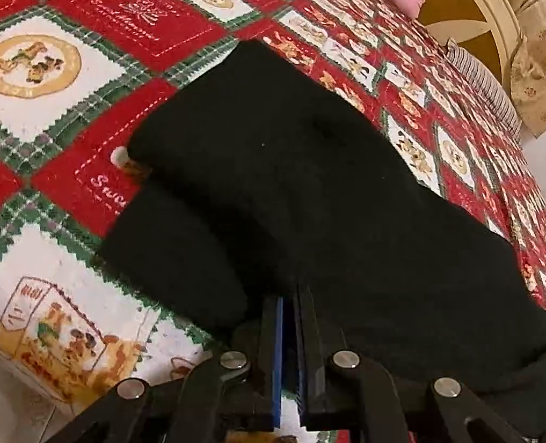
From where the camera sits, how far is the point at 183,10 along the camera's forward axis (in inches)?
7.99

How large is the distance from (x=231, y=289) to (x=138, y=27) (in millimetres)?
167

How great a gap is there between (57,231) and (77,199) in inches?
0.58

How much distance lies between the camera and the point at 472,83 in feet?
4.19

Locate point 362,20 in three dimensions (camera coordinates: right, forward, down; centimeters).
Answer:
(17.0, 53.0, -38.5)

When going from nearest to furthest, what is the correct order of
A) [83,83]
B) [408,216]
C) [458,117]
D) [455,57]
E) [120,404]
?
[120,404] < [83,83] < [408,216] < [458,117] < [455,57]

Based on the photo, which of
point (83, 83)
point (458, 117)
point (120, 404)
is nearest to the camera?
point (120, 404)

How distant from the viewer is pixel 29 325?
0.08 meters

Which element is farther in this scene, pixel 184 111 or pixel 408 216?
pixel 408 216

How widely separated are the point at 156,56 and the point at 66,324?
0.15 metres

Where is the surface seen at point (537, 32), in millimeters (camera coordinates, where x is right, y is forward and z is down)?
(1521, 1201, -1070)

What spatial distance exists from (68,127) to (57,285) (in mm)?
67

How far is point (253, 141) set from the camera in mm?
144

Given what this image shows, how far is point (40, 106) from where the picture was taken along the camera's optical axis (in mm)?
109

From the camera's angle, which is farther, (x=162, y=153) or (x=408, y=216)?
(x=408, y=216)

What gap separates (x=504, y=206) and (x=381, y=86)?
0.27m

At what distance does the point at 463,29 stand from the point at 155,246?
6.395ft

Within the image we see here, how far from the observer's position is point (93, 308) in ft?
0.30

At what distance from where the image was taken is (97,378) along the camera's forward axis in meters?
0.08

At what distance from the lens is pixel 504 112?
129.6 centimetres

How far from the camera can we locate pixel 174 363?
0.10m

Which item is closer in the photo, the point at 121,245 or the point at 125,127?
the point at 121,245

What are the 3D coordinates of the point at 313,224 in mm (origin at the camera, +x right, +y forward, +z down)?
(17, 139, 2)
